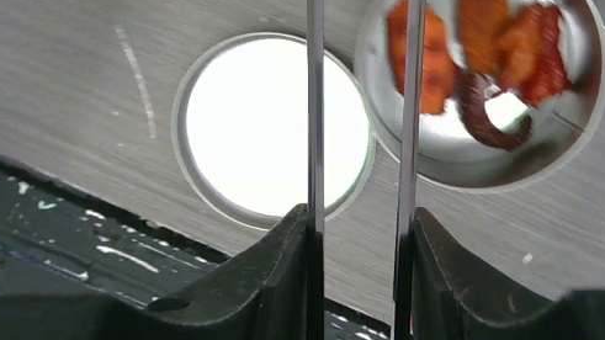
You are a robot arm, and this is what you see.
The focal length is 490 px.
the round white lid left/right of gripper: Left.
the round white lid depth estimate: 13.2 inches.
